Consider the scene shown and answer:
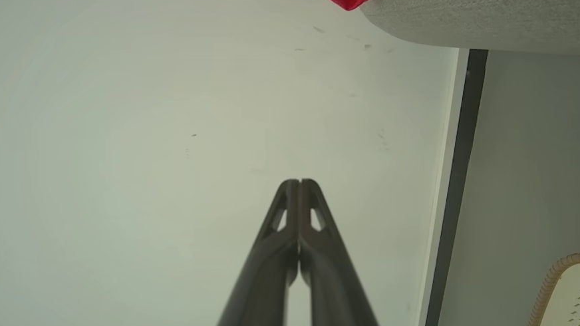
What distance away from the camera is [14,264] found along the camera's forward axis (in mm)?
712

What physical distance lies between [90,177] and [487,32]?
27.71 inches

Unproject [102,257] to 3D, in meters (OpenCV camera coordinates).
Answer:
(-0.418, 0.213, 0.731)

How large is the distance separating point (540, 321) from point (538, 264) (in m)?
0.191

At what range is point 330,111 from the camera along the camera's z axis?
64.3 cm

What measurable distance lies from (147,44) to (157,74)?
0.172ft

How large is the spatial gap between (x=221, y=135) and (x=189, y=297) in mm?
431

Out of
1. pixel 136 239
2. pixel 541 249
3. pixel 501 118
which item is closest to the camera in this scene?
pixel 541 249

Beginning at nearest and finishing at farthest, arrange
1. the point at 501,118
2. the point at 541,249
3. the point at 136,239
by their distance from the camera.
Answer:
the point at 541,249 → the point at 501,118 → the point at 136,239

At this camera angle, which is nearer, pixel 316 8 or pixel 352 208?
pixel 316 8

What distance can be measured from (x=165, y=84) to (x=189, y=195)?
0.229 metres

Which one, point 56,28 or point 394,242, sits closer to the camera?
point 56,28

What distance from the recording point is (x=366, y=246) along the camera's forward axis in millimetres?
773

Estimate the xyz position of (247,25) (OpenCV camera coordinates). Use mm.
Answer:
(-72, -240, 580)

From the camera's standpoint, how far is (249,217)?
0.725m

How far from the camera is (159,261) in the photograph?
2.465 feet

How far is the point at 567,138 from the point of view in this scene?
1.511 ft

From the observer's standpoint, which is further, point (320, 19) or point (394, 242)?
point (394, 242)

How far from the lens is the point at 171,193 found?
691 millimetres

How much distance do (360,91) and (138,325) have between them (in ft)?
2.576

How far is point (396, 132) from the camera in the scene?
665 mm

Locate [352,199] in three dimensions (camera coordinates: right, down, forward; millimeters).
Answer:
(143, 84, 722)

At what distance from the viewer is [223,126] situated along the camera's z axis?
64.5 cm
